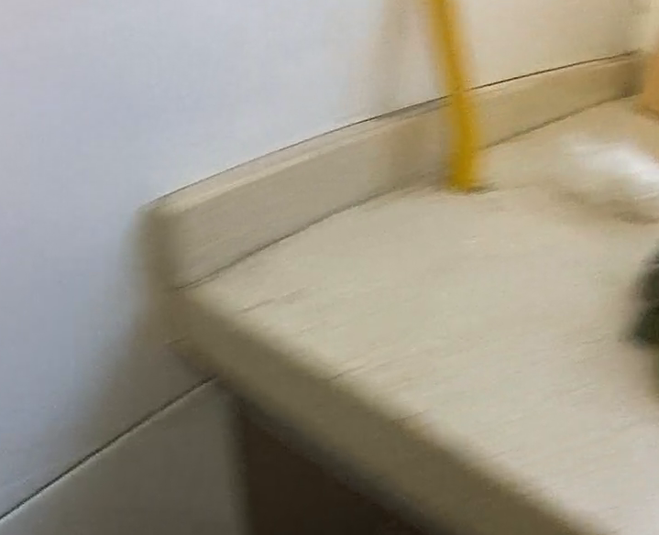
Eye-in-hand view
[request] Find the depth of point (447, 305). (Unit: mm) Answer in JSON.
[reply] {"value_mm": 301}
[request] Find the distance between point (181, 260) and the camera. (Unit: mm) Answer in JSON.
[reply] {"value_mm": 312}
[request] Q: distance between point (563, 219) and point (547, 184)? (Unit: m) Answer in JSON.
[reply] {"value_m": 0.048}
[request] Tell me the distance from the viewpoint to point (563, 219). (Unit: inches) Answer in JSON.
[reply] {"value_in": 15.0}
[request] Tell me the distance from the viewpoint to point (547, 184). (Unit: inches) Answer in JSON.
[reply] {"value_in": 16.7}
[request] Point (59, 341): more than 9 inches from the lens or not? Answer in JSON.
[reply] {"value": true}
